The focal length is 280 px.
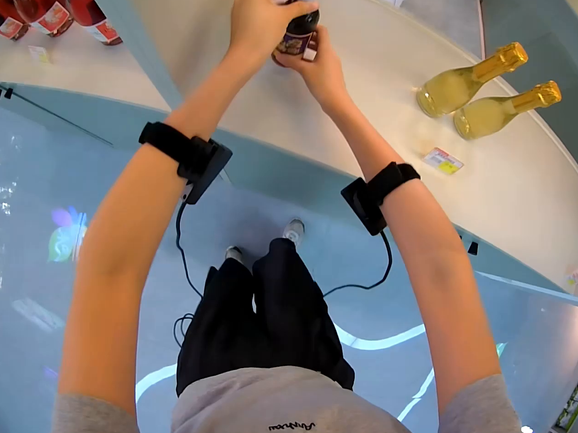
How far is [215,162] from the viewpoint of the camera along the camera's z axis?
10.83 inches

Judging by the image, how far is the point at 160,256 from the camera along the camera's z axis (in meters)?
1.33

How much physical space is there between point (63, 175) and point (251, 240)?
88.2 cm

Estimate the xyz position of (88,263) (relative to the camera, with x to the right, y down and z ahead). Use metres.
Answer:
(-0.152, 0.034, 0.172)

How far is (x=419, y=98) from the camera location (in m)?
0.43

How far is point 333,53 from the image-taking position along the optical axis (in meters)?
0.31

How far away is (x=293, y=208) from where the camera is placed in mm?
1353

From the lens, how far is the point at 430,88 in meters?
0.41

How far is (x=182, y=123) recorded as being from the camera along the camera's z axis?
0.20 meters

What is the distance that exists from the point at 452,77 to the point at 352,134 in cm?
23.5

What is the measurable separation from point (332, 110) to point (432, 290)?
8.88 inches

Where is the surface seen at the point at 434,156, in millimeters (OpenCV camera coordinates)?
(242, -103, 419)

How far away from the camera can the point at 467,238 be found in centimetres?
55.0

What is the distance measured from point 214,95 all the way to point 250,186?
1.09 meters

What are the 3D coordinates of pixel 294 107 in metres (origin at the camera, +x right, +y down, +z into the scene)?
(0.009, -0.167, 0.409)

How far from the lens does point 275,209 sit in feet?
4.38
